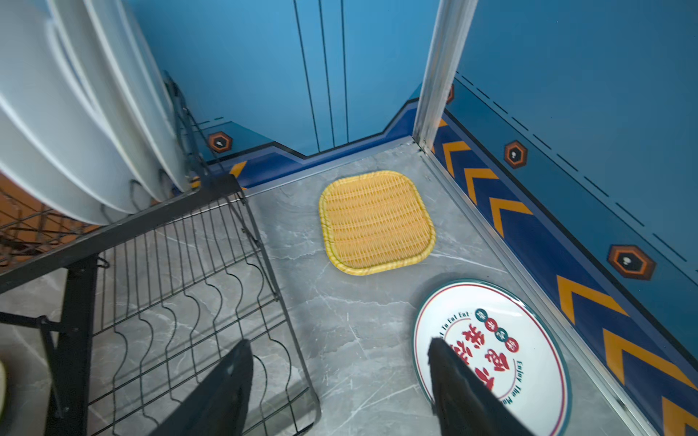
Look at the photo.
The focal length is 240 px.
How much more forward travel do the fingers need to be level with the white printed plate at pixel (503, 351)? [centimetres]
17.2
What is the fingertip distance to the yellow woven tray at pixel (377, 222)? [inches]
15.3
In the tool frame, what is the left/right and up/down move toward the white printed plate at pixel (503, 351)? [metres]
right by 0.232 / down by 0.238
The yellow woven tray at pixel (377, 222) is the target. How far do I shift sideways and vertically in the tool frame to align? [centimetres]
right by 6.6 / down by 14.0
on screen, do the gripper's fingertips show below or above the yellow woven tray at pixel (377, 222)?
below
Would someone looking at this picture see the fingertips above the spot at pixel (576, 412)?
yes
